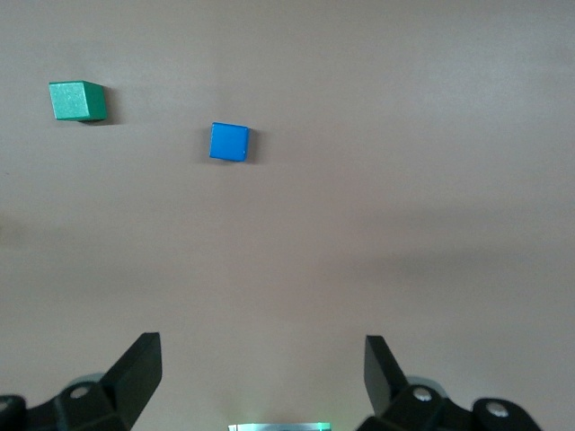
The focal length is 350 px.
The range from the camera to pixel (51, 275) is 0.569 meters.
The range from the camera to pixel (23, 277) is 0.570 meters.
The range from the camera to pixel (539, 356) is 0.597 meters.
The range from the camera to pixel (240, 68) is 0.510 meters.
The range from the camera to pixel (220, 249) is 0.561 meters.
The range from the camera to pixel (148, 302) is 0.578 meters.
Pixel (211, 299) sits 0.577 meters from the camera.
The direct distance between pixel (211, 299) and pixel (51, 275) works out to 0.267 meters.
